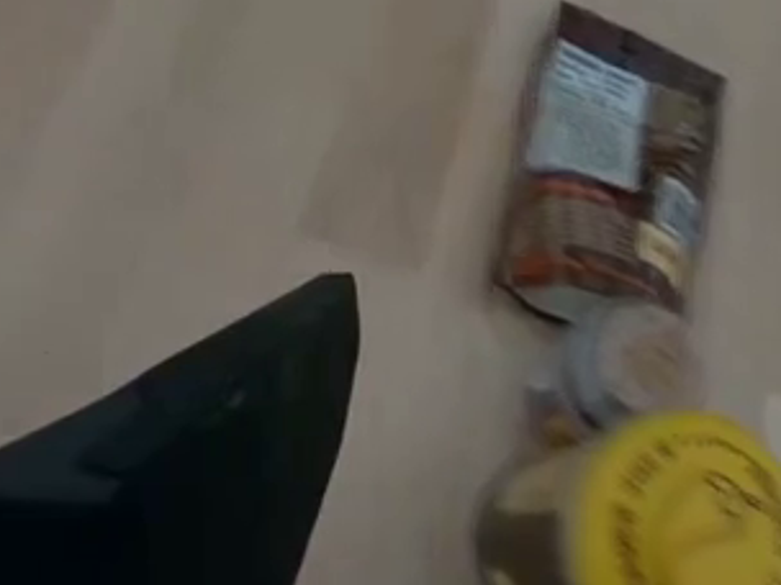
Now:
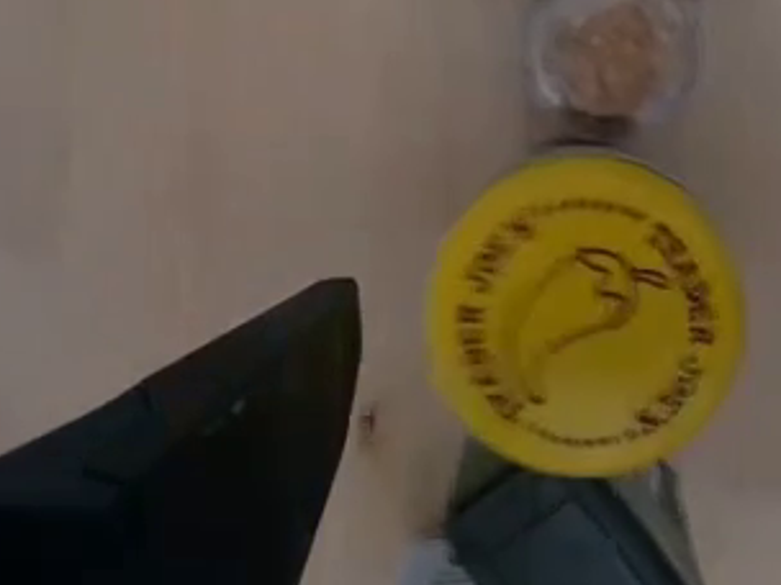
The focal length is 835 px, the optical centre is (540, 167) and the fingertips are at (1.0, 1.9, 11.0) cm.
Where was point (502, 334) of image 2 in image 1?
[650, 534]
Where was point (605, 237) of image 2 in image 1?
[720, 464]
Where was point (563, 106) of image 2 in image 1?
[597, 406]
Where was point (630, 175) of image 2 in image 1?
[731, 424]
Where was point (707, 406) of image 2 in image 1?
out of view
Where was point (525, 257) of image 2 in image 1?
[669, 474]
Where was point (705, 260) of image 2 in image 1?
out of view
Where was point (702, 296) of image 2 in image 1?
out of view
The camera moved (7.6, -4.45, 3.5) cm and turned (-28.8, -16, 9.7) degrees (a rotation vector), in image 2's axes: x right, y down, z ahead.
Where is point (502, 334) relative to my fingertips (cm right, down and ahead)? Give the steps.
Same point in image 1: (650, 534)
Lens distortion: small
Corrected for the turn = (650, 534) rotated by (28.8, 16, -9.7) degrees = (914, 59)
Parallax in x = 914 - 502 = 412 px
Pixels from centre = 914 - 540 = 374 px
Depth = (focal length × move right - pixels from centre × move ahead) / parallax = (835 × 7.6 - 374 × 3.5) / 412 = (6346 - 1309) / 412 = 5037 / 412 = 12.2 cm
Right of the camera = (x - centre x) × depth / focal length = (502 - 540) × 12.2 / 835 = -0.6 cm
Down from the camera = (y - centre y) × depth / focal length = (334 - 167) × 12.2 / 835 = 2.4 cm
Offset = (right, down, depth) - fingertips = (-0.6, 2.4, 12.2) - (1.0, 1.9, 11.0) = (-1.6, 0.5, 1.2) cm
Between the fingers? maybe
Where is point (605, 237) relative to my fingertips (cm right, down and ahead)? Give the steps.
Same point in image 1: (720, 464)
Lens distortion: small
Corrected for the turn = (720, 464) rotated by (28.8, 16, -9.7) degrees = (993, -19)
Parallax in x = 993 - 605 = 388 px
Pixels from centre = 993 - 540 = 453 px
Depth = (focal length × move right - pixels from centre × move ahead) / parallax = (835 × 7.6 - 453 × 3.5) / 388 = (6346 - 1585.5) / 388 = 4760.5 / 388 = 12.3 cm
Right of the camera = (x - centre x) × depth / focal length = (605 - 540) × 12.3 / 835 = 1.0 cm
Down from the camera = (y - centre y) × depth / focal length = (237 - 167) × 12.3 / 835 = 1.0 cm
Offset = (right, down, depth) - fingertips = (1.0, 1.0, 12.3) - (1.0, 1.9, 11.0) = (0.0, -0.9, 1.3) cm
Between the fingers? no
